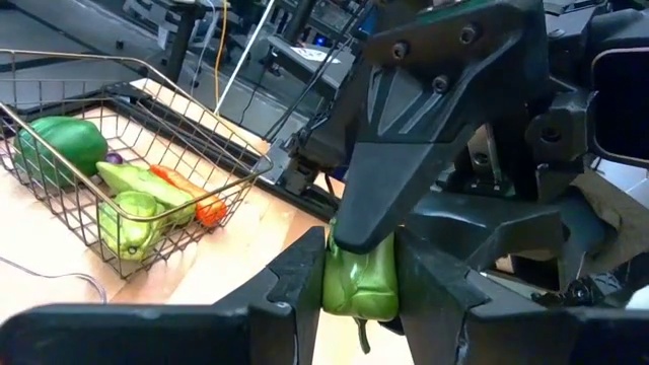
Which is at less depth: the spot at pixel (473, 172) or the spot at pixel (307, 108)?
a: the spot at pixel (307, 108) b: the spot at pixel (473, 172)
b
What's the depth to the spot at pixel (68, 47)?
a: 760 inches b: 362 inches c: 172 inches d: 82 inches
d
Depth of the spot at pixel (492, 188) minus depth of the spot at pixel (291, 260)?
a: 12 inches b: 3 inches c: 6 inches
b
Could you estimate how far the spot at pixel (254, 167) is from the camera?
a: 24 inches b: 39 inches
a
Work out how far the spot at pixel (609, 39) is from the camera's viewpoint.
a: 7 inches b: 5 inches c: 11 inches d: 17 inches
b
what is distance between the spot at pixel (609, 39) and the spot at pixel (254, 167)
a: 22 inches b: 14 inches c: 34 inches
a
